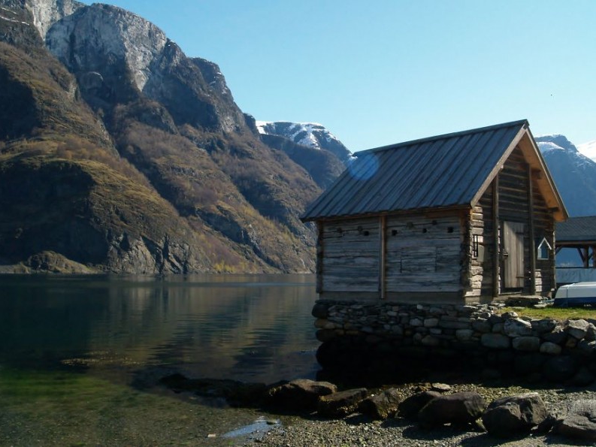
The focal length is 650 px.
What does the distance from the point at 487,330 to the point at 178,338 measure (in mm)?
19661

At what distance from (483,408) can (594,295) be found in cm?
1185

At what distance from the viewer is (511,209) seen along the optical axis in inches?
1060

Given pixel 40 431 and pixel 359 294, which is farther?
pixel 359 294

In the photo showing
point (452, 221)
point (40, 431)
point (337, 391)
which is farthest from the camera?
point (452, 221)

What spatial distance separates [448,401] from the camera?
15.5 metres

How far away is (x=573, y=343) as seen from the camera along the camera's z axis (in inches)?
764

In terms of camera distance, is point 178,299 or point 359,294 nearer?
point 359,294

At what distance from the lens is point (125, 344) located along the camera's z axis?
3365 centimetres

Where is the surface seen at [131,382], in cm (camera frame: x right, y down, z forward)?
(-593, 569, 2323)

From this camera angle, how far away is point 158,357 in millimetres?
29340

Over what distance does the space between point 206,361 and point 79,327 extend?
1634 centimetres

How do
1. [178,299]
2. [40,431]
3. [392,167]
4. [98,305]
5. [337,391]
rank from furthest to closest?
[178,299]
[98,305]
[392,167]
[337,391]
[40,431]

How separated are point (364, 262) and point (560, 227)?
23878 mm

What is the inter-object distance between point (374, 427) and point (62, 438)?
25.5ft

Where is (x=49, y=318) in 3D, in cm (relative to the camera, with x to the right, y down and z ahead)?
(-1775, 683, 4652)

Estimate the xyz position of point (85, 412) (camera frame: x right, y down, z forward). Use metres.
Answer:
(-6.17, 5.47, 18.86)

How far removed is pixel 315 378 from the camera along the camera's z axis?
23891 millimetres

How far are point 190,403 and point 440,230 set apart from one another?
1121 cm

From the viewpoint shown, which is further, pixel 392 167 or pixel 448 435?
pixel 392 167

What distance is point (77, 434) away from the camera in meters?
16.5

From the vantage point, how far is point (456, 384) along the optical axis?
20.2 meters

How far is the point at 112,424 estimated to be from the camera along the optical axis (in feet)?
57.5
